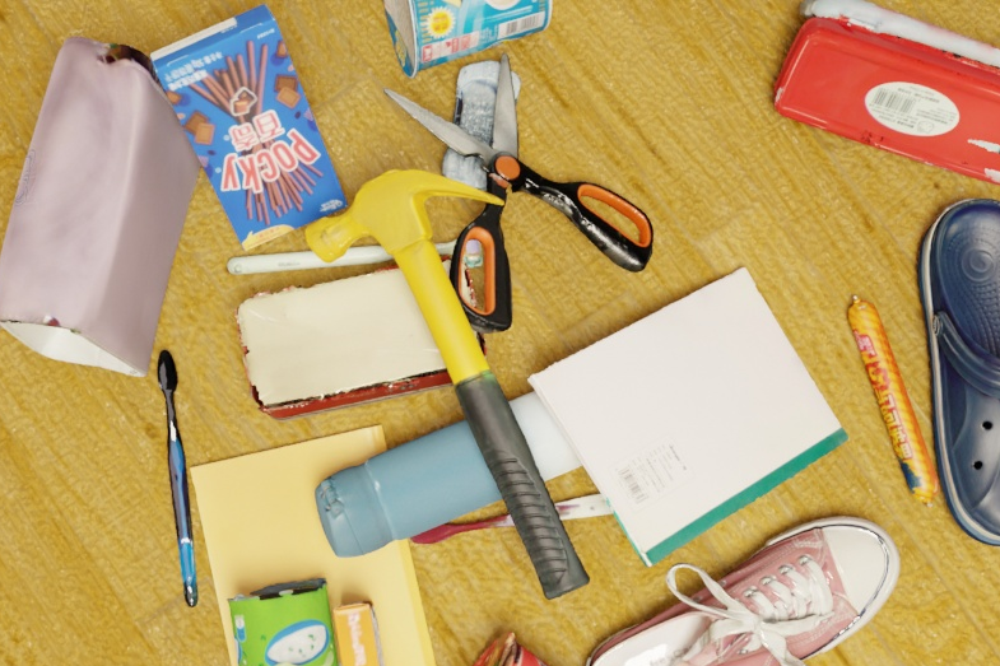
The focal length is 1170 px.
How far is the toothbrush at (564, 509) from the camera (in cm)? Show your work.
Opposite edges: (411, 539), (608, 503)
Actual size parallel to the image plane ≈ 14.6 cm
Apparent size = √((608 - 411)² + (539 - 503)²) = 200 px
Depth = focal length · actual size / apparent size = 1170 · 14.6 / 200 = 85.4 cm
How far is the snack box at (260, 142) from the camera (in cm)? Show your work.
Opposite edges: (207, 27), (296, 228)
Actual size parallel to the image plane ≈ 15.2 cm
Apparent size = √((296 - 207)² + (228 - 27)²) = 220 px
Depth = focal length · actual size / apparent size = 1170 · 15.2 / 220 = 80.8 cm
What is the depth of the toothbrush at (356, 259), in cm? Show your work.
Opposite edges: (226, 267), (452, 249)
Actual size parallel to the image plane ≈ 16.8 cm
Apparent size = √((452 - 226)² + (267 - 249)²) = 227 px
Depth = focal length · actual size / apparent size = 1170 · 16.8 / 227 = 86.6 cm
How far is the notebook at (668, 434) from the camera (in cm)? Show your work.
Opposite edges: (587, 473), (791, 343)
Actual size parallel to the image plane ≈ 16.8 cm
Apparent size = √((791 - 587)² + (473 - 343)²) = 242 px
Depth = focal length · actual size / apparent size = 1170 · 16.8 / 242 = 81.2 cm
